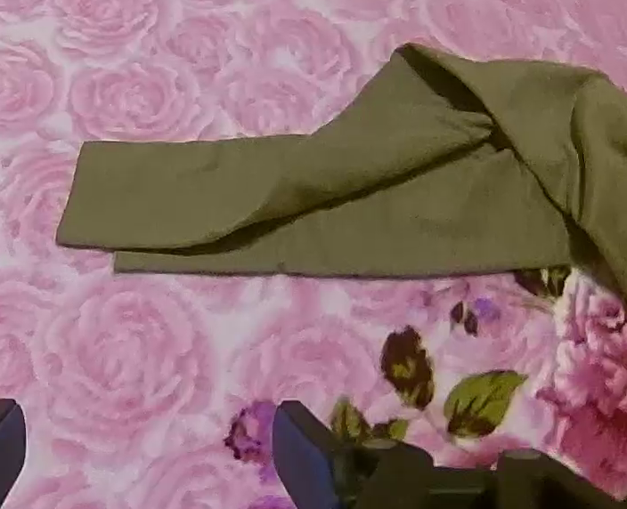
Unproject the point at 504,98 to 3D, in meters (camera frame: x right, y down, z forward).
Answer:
(0.185, -0.143, 0.602)

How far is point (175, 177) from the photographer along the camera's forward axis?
54.7 centimetres

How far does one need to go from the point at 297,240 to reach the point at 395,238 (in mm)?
81

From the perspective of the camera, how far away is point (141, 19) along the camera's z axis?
65.3 centimetres

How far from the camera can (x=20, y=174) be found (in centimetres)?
53.1

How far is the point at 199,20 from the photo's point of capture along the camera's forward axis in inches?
26.08

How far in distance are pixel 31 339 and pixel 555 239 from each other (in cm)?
44.3

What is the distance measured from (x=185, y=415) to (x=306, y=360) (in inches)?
3.83

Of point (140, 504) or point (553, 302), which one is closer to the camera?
point (140, 504)

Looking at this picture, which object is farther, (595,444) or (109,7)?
(109,7)

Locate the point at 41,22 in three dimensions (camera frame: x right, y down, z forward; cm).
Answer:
(-27.6, -24.8, 63.0)

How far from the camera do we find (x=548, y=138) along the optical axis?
1.976 feet

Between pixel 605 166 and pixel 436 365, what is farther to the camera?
pixel 605 166

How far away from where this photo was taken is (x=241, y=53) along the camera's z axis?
0.645 meters

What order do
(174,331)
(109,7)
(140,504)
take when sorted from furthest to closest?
(109,7), (174,331), (140,504)

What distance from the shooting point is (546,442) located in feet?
1.587

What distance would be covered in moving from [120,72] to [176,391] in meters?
0.326

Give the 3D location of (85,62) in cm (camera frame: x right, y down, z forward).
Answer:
(-21.7, -19.1, 61.1)

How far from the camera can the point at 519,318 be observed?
53.0 cm

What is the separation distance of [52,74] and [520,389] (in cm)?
50.8

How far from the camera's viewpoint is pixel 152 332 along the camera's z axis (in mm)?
478

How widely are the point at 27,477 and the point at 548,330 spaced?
0.414 meters

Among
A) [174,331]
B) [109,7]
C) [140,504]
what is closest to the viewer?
[140,504]
